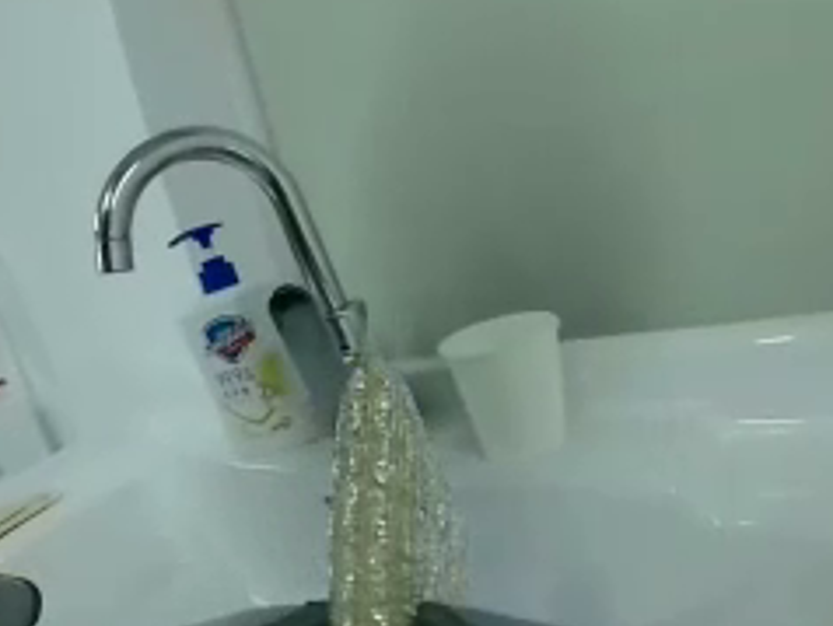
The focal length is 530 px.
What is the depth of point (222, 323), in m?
0.409
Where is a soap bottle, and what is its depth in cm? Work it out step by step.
Position in the image: (229, 330)
Opposite edges: (191, 233), (279, 446)
Size in the image = sqrt((279 - 191)^2 + (446 - 233)^2) = 230 px
Actual size ≈ 19.3 cm
Distance = focal length * actual size / size in the image = 530 * 19.3 / 230 = 44.5 cm
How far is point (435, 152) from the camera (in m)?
0.528
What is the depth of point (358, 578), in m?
0.099
